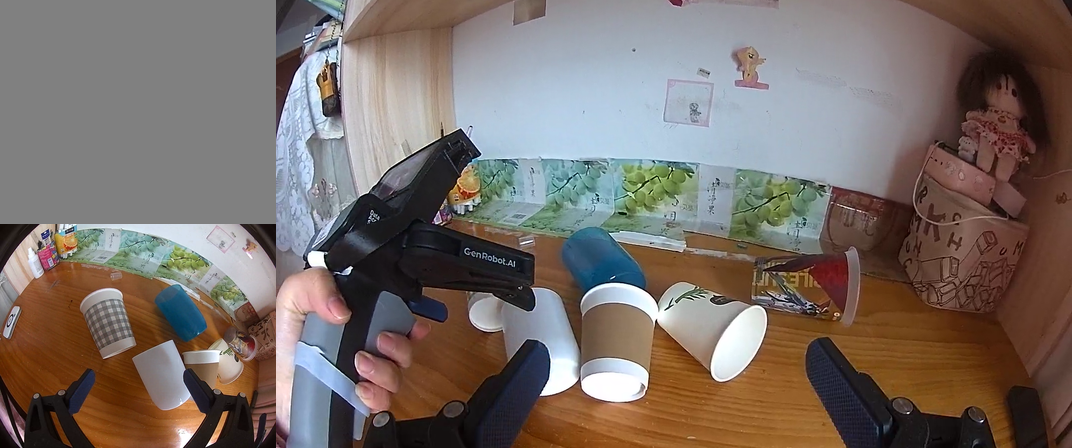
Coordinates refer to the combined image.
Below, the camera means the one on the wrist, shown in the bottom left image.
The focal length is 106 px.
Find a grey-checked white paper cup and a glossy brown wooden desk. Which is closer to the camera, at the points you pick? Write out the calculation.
Grey-checked white paper cup: at (107, 322), depth ~ 12.4 cm
Glossy brown wooden desk: at (52, 355), depth ~ 14.5 cm
Comparison: 12.4 < 14.5
Closer to the camera: grey-checked white paper cup
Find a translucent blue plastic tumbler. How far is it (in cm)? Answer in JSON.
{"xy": [181, 312], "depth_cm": 16.9}
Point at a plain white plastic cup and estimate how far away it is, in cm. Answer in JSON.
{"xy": [161, 375], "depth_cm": 12.3}
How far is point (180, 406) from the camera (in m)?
0.159
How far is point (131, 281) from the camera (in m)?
0.235
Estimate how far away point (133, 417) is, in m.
0.141
